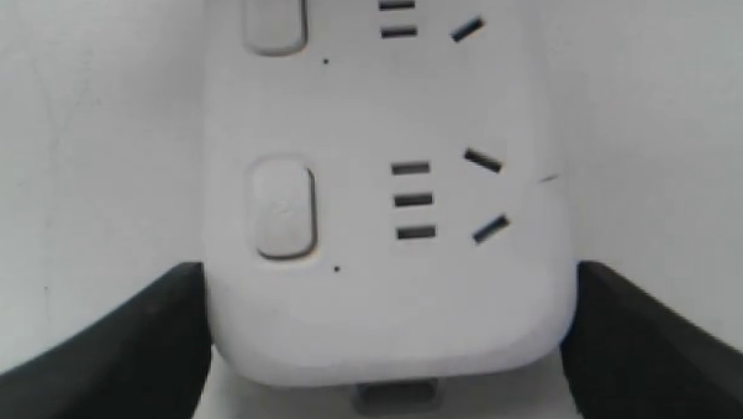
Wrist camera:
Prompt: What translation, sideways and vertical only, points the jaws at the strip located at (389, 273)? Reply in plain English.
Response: 0.1 centimeters to the left and 1.6 centimeters up in the gripper's own frame.

